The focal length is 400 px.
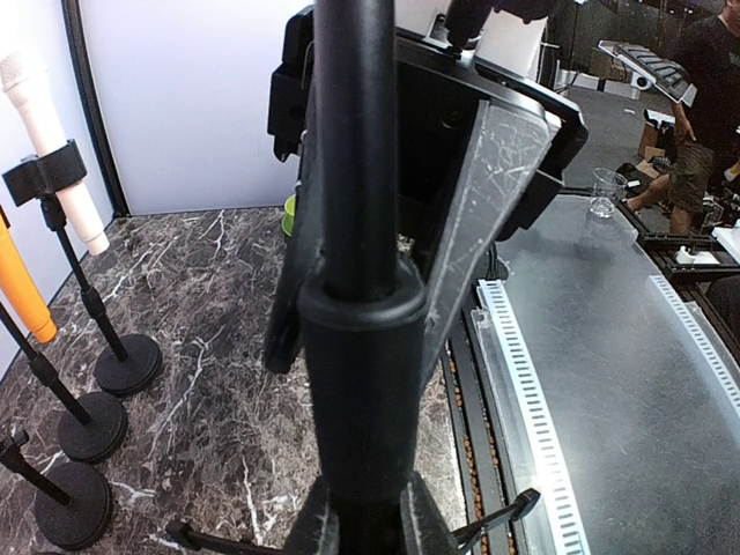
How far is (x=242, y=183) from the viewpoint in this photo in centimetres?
88.3

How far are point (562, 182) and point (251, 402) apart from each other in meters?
0.440

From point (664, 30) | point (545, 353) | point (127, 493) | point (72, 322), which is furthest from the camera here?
point (664, 30)

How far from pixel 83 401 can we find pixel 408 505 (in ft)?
1.771

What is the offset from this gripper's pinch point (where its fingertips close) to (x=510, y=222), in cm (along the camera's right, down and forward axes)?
(5.5, -7.6, 5.2)

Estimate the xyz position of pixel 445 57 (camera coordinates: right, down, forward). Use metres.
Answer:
(0.027, -0.070, 0.109)

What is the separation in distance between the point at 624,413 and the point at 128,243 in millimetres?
944

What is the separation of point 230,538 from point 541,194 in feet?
1.340

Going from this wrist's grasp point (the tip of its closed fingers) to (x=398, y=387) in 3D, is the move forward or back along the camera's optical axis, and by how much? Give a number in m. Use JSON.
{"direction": "back", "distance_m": 0.039}

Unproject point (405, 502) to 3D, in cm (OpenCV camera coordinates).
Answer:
(0.9, 4.7, 7.4)

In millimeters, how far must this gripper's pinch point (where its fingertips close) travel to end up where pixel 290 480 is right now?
347

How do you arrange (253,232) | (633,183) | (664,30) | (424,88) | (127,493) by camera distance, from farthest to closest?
(664,30), (633,183), (253,232), (127,493), (424,88)

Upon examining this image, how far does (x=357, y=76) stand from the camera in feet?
0.131

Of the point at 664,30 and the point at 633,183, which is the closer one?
the point at 633,183

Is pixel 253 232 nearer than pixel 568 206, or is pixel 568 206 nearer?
pixel 253 232

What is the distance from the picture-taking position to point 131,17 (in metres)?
0.621

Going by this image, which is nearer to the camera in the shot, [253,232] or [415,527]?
[415,527]

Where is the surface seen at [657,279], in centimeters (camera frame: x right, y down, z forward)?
(58.4, 0.0, 63.1)

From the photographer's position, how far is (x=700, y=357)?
47.6 cm

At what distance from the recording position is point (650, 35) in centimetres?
380.4

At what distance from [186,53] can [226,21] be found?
0.112m

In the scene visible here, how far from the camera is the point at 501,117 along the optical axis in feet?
0.312

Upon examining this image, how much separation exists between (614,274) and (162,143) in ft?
3.315

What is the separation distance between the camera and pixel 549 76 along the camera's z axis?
689mm

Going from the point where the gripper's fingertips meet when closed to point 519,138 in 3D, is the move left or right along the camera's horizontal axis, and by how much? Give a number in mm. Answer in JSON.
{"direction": "right", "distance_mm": 40}

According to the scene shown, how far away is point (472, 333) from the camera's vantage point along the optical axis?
1.789ft

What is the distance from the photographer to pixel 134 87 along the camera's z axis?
726 mm
